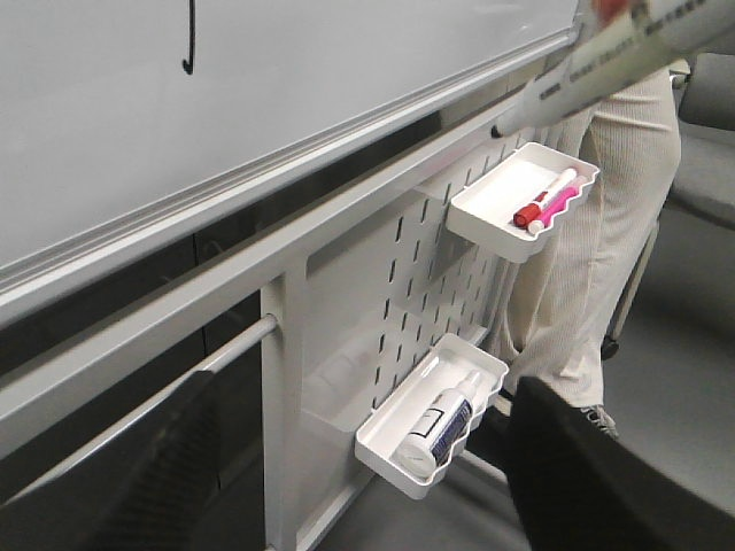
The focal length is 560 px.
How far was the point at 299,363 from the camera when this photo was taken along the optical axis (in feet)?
1.220

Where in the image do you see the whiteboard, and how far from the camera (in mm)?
(288, 69), 258 mm

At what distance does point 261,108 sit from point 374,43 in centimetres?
8.9

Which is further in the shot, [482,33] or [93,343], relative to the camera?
[482,33]

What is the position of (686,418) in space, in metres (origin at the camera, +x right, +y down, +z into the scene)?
(0.719, 0.376, 1.294)

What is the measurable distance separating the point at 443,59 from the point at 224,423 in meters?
0.278

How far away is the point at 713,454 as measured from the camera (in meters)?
1.223

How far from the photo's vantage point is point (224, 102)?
23.3 cm

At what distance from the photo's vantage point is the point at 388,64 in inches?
12.85

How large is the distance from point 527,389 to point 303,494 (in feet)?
1.427

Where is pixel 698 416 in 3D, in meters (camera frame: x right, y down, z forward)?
(0.754, 0.374, 1.305)

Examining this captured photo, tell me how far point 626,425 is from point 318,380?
3.470 feet

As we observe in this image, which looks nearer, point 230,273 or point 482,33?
point 230,273

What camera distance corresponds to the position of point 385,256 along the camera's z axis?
0.454 meters

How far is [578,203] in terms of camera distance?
0.588 meters

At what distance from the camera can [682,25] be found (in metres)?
0.122

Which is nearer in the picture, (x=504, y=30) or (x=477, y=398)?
(x=504, y=30)

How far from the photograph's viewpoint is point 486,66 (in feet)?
1.474
